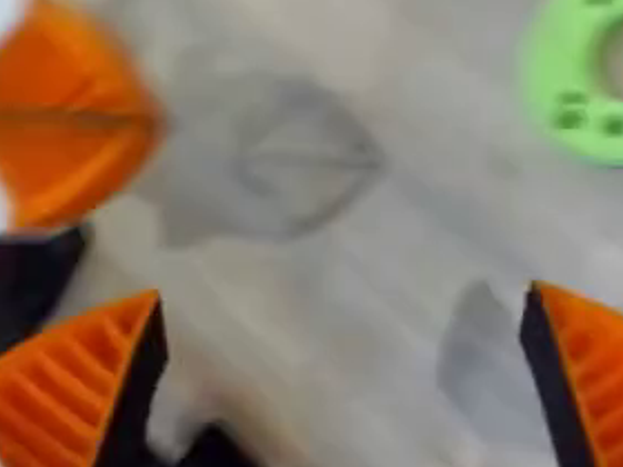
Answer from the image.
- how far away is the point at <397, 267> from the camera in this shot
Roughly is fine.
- 40 cm
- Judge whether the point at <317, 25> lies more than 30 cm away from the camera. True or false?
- true
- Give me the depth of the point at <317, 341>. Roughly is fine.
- 42 cm
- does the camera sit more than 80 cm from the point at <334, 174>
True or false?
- false
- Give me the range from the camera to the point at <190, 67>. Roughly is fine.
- 45 cm
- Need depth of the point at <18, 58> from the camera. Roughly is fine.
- 27 cm
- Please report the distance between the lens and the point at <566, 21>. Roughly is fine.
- 34 cm
